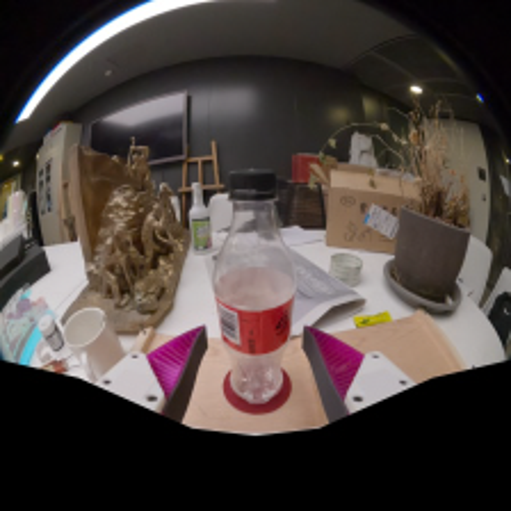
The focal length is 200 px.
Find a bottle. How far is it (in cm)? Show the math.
Pixel: (254, 284)
Edges: (214, 292), (296, 280)
Apparent size = √((296 − 214)² + (292 − 280)²) = 83 px
Real size ≈ 5.5 cm
Depth = focal length × real size / apparent size = 200 × 5.5 / 83 = 13.3 cm
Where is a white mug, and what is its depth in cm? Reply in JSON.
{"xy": [103, 347], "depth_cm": 17.8}
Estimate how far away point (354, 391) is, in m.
0.065
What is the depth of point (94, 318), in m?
0.216
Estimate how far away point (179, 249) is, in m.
0.549
